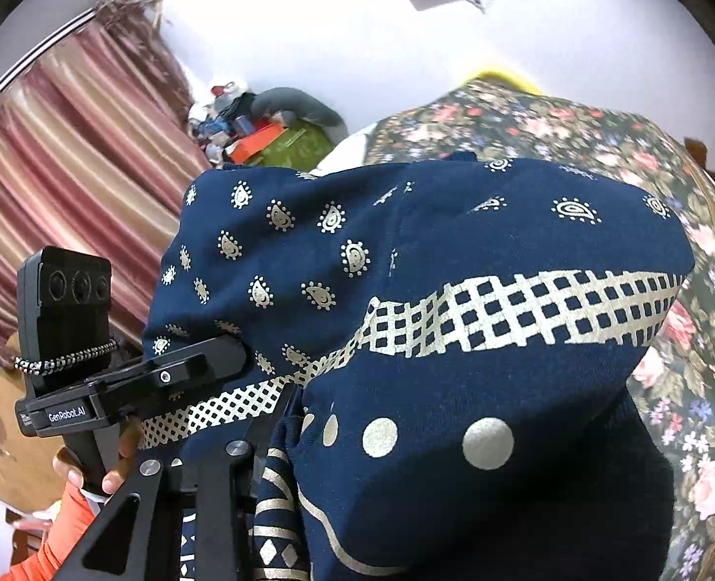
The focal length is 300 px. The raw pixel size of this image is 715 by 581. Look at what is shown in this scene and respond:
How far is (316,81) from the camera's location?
1.335 metres

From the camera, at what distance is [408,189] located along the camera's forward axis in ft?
0.345

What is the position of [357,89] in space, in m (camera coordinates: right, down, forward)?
(0.009, -1.044, 1.309)

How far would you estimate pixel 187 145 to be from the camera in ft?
4.910

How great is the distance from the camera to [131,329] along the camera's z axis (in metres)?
1.359

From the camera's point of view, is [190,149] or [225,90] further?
[190,149]

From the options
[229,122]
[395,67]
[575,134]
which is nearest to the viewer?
[575,134]

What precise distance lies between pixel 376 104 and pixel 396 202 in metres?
1.565

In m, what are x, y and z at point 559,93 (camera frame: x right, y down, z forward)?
(0.839, -0.838, 0.837)

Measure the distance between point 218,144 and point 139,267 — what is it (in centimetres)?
86.9

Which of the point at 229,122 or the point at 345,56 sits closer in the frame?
the point at 345,56

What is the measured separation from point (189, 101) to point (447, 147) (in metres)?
1.955

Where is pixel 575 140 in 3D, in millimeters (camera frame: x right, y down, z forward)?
(377, -266, 372)

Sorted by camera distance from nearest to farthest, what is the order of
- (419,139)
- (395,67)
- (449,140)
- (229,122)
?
1. (449,140)
2. (419,139)
3. (395,67)
4. (229,122)

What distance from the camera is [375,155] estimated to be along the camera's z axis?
63.5cm

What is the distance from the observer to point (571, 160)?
14.52 inches

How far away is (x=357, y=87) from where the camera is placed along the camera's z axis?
4.266 feet

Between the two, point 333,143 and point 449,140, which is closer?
point 449,140

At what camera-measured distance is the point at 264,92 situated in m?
1.290

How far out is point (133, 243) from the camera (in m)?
1.316

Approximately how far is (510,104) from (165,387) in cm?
69.0

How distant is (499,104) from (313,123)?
4.227ft

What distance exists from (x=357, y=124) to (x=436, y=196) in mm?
1677
